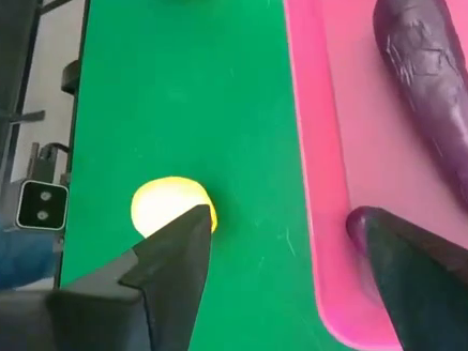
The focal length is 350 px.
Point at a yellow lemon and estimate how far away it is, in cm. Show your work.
Position in the image: (168, 195)
Opposite edges: (130, 209), (210, 201)
Size in pixels = √((210 − 130)² + (209 − 201)²) = 80 px
True size ≈ 5.8 cm
Distance = focal length × true size / size in pixels = 350 × 5.8 / 80 = 25.4 cm
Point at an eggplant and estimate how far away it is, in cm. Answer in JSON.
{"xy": [416, 36], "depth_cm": 19.3}
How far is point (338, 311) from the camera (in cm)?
16.4
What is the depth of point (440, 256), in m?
0.073
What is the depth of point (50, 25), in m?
2.106
